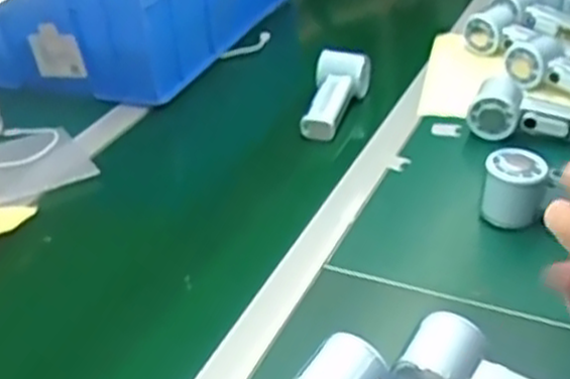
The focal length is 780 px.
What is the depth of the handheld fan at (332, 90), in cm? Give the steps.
Edges: (349, 52), (323, 141)
Real size ≈ 11.6 cm
Size in the image = √((349 − 323)² + (141 − 52)²) = 93 px
Depth = focal length × real size / size in the image = 780 × 11.6 / 93 = 97.3 cm
